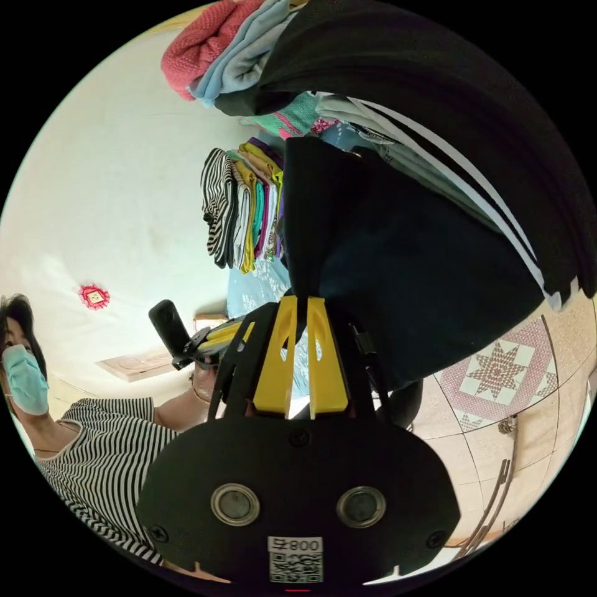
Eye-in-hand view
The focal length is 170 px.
### For this image, determine the depth of the surface at 254,199. No need to be exact.
Approx. 15 inches

### Depth to the surface at 246,249, please. No need to be exact.
Approx. 20 inches

### Length of the straight line joining the surface at 246,249 and the surface at 328,382? No need to be exact.
Approx. 20 inches

